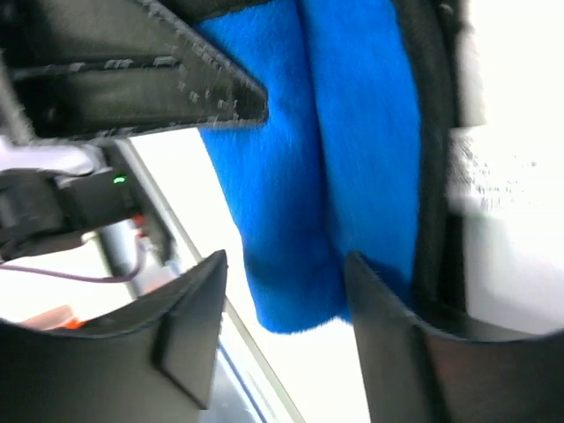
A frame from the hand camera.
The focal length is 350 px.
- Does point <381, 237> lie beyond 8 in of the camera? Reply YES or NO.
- NO
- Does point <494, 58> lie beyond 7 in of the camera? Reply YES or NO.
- NO
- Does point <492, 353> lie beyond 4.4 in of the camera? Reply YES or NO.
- NO
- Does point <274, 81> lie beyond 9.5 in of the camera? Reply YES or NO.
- NO
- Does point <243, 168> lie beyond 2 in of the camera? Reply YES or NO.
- YES
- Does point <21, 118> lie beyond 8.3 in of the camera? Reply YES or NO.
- NO
